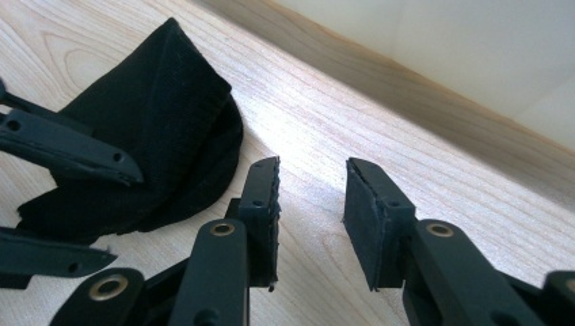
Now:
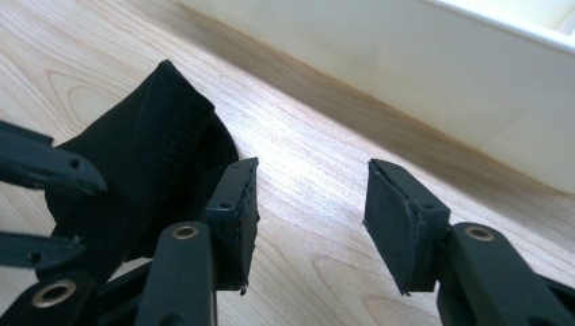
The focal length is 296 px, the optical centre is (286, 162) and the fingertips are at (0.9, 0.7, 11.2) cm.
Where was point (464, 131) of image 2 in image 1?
[498, 97]
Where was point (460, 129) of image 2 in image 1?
[493, 96]
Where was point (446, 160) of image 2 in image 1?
[474, 132]
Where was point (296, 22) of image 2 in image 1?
out of view
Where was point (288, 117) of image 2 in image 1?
[299, 83]
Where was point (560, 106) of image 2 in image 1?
out of view
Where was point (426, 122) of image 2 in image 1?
[453, 90]
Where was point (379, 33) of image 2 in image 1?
out of view
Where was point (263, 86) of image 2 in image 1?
[273, 50]
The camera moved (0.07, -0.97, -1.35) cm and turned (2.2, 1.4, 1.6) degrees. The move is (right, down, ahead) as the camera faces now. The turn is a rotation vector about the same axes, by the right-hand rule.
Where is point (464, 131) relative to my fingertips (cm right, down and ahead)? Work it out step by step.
In image 1: (498, 97)
Lens distortion: small
With the camera's turn undone = (498, 97) rotated by (-2.2, -1.4, -1.6) degrees = (484, 104)
Shift in y = 104 - 131 = -27 px
Pixels from centre = 104 - 162 = -58 px
Depth = (focal length * move down - pixels from centre * move ahead) / shift = (296 * (-0.97) - (-58) * (-1.35)) / (-27) = (-287.12 - 78.3) / (-27) = -365.42 / (-27) = 13.5 cm
Right of the camera = (x - centre x) * depth / focal length = (464 - 286) * 13.5 / 296 = 8.1 cm
Down from the camera = (y - centre y) * depth / focal length = (131 - 162) * 13.5 / 296 = -1.4 cm
From the fingertips = (right, down, depth) - fingertips = (8.1, -1.4, 13.5) - (0.9, 0.7, 11.2) = (7.2, -2.1, 2.3) cm
Between the fingers? no
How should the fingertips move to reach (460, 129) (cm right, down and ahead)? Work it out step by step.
In image 1: (493, 96)
Lens distortion: small
With the camera's turn undone = (493, 96) rotated by (-2.2, -1.4, -1.6) degrees = (479, 103)
Shift in y = 103 - 129 = -26 px
Pixels from centre = 103 - 162 = -59 px
Depth = (focal length * move down - pixels from centre * move ahead) / shift = (296 * (-0.97) - (-59) * (-1.35)) / (-26) = (-287.12 - 79.65) / (-26) = -366.77 / (-26) = 14.1 cm
Right of the camera = (x - centre x) * depth / focal length = (460 - 286) * 14.1 / 296 = 8.3 cm
Down from the camera = (y - centre y) * depth / focal length = (129 - 162) * 14.1 / 296 = -1.6 cm
From the fingertips = (right, down, depth) - fingertips = (8.3, -1.6, 14.1) - (0.9, 0.7, 11.2) = (7.4, -2.3, 2.9) cm
Between the fingers? no
